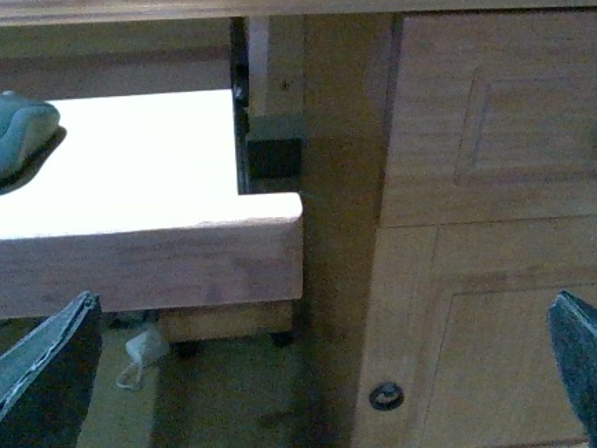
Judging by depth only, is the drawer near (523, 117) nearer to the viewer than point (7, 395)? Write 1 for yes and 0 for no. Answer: 0
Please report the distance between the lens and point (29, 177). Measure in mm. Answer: That's 286 mm.
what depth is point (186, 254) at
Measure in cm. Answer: Somewhere near 23.3 cm.
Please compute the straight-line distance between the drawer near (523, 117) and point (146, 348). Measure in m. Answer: Around 0.831 m.
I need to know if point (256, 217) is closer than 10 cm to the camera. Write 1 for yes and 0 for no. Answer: 0
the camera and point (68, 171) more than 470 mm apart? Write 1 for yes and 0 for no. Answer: 0
